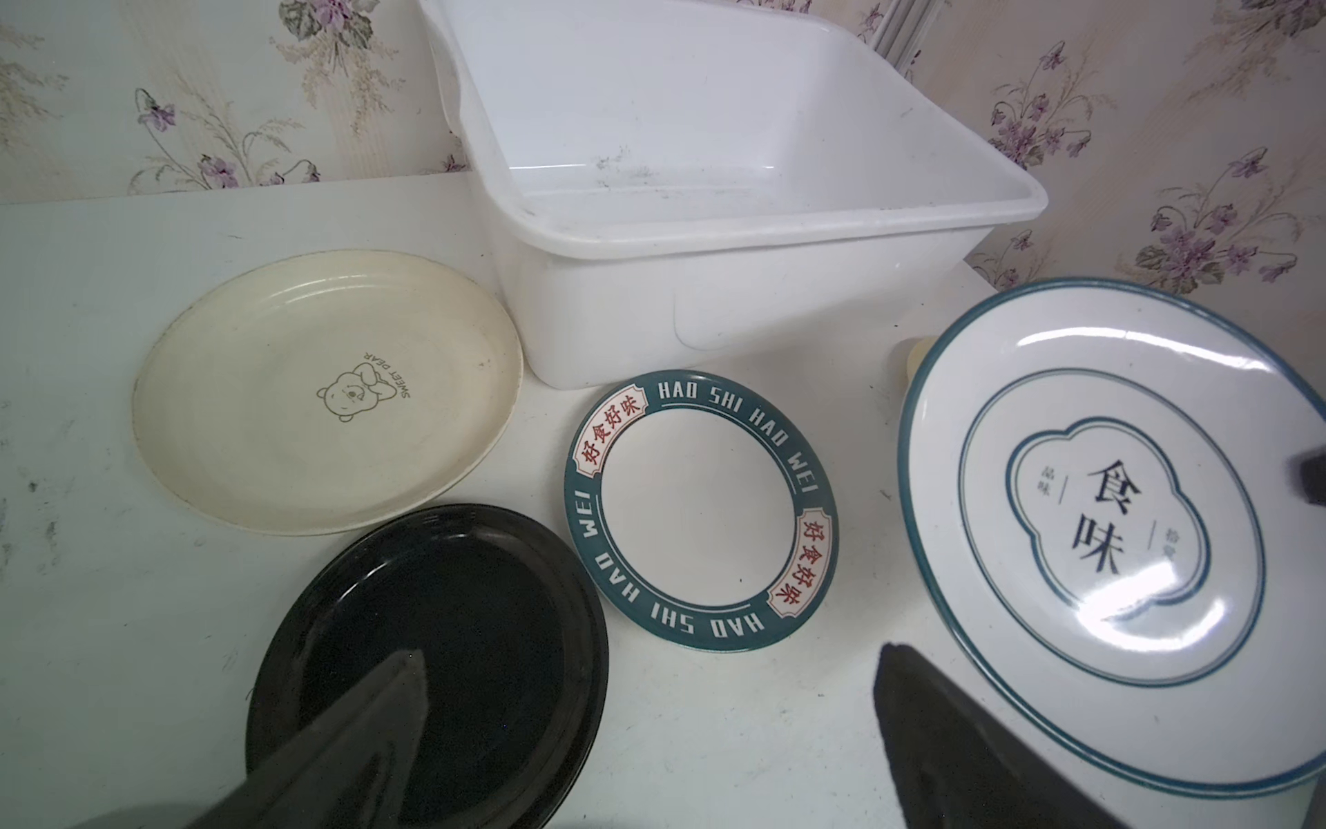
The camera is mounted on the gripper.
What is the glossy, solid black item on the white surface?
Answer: A black plate
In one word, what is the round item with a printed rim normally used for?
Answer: Serving
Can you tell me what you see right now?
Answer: I see several plates of different colours on and above a white surface, next to an empty white plastic bin, with floral wallpaper behind.
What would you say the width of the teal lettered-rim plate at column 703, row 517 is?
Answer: 0.180 metres
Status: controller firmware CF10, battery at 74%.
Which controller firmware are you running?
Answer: I am running controller firmware CF10.
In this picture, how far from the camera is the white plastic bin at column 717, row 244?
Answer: 0.240 metres
